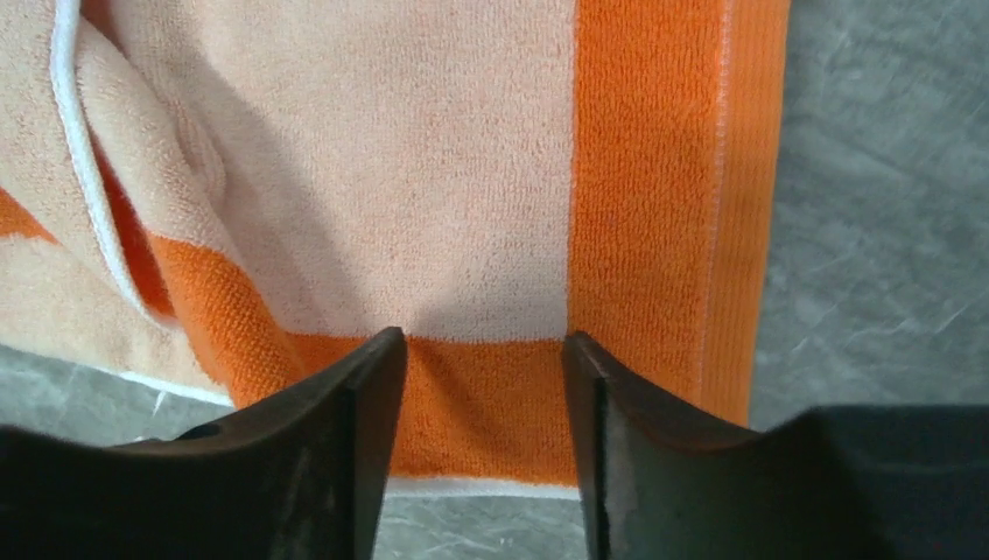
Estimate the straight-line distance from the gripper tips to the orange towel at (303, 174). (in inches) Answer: 3.0 in.
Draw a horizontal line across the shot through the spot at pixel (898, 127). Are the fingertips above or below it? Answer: Below.
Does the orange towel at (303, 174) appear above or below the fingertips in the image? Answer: Above.
